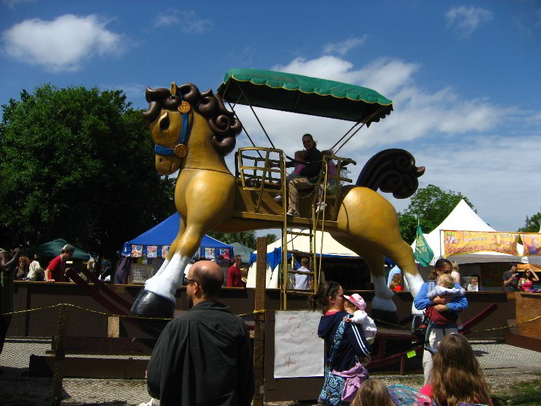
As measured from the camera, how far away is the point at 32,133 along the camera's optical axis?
23484 mm

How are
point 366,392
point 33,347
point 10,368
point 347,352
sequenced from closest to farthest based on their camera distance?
point 366,392 < point 347,352 < point 10,368 < point 33,347

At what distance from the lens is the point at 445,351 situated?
2.90 m

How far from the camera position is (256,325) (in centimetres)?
543

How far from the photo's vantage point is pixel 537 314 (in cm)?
1034

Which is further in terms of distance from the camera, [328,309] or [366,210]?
[366,210]

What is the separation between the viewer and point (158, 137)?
7602 mm

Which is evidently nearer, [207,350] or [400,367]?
[207,350]

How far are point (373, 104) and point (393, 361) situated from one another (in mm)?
4040

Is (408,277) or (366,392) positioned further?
(408,277)

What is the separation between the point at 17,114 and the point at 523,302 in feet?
78.1

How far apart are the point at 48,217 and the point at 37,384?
18.2 m

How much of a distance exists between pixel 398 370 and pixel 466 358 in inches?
200

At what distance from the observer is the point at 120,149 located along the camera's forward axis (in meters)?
26.1

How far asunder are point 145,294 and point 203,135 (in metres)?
2.44

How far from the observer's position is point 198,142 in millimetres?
7656

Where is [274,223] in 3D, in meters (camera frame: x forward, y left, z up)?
(8.03, -0.07, -0.32)

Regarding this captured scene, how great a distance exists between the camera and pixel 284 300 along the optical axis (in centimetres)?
709

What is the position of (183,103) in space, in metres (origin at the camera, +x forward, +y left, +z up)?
(7.63, 1.28, 1.47)

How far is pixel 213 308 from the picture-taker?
9.39 ft

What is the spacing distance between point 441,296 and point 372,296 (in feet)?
15.9

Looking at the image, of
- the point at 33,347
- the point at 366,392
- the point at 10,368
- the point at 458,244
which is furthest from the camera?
the point at 458,244

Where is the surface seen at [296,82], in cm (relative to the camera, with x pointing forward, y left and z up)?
(779, -39, 182)
